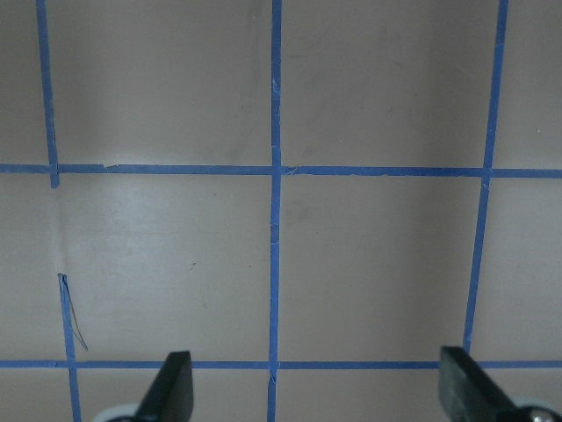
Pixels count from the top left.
Checking: how far is point (364, 298) from my camera right now (centimeters)?
48.8 centimeters

Any idea how far point (145, 139) is from point (136, 127) (centimeters)?
1.6 centimeters

please estimate depth for point (145, 139)
I need it in centimeters.
44.5 centimeters

Say the depth of point (136, 127). I need it in centimeters.
44.2 centimeters

